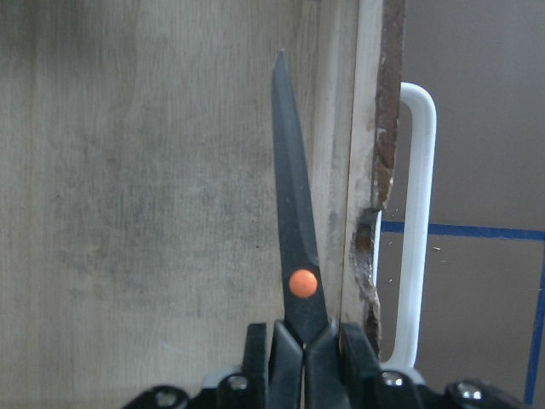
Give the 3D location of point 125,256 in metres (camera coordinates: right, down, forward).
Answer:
(-0.084, 0.029, 0.225)

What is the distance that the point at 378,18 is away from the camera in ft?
0.58

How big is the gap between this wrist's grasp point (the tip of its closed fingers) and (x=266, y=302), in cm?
8.2

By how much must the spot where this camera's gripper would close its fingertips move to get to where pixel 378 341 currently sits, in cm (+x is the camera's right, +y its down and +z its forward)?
(3.6, 0.5, 2.2)

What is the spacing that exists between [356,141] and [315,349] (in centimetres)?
10.3

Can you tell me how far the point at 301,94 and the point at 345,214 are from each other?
7.8 cm

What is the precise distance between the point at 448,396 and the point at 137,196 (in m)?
0.18

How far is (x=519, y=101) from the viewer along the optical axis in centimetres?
35.8

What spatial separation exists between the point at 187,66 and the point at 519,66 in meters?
0.30

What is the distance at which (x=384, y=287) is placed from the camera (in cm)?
37.1

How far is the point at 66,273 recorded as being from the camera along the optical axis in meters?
0.22

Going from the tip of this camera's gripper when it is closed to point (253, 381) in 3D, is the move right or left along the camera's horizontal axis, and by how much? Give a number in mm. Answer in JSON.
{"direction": "left", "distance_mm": 18}

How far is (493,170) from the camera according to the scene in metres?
0.36

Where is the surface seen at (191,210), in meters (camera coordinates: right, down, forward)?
(-0.047, 0.003, 0.228)

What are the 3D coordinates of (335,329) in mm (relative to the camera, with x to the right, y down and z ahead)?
(22, 45, 143)

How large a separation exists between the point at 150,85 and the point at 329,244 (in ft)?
0.43

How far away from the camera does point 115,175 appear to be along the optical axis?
0.22 meters

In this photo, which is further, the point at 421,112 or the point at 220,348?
the point at 220,348

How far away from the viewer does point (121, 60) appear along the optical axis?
0.21 metres

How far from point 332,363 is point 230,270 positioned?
0.11m

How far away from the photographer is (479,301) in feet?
1.24

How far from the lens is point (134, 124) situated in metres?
0.22

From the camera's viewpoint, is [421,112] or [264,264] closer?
[421,112]

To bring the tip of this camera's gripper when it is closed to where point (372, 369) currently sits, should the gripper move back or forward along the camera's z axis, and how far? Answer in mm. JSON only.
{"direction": "back", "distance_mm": 39}

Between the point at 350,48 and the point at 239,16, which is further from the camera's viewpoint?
the point at 239,16
